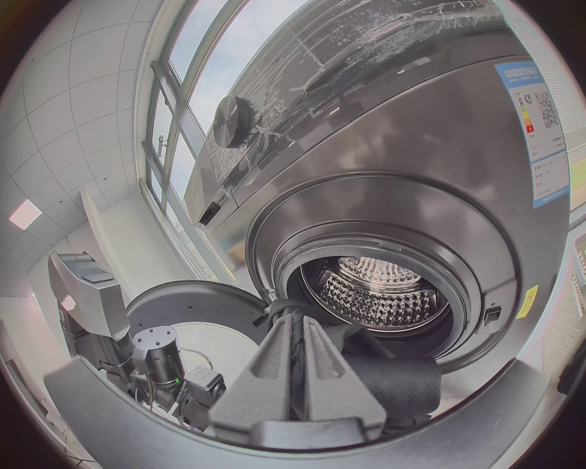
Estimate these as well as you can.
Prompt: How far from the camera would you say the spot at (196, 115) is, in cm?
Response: 109.7

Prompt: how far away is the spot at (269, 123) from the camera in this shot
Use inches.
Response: 4.9

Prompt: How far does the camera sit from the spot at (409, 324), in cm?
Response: 29.1

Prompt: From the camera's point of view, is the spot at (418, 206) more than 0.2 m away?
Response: no

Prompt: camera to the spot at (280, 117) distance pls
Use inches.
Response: 4.6

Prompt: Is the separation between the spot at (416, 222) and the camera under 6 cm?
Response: no

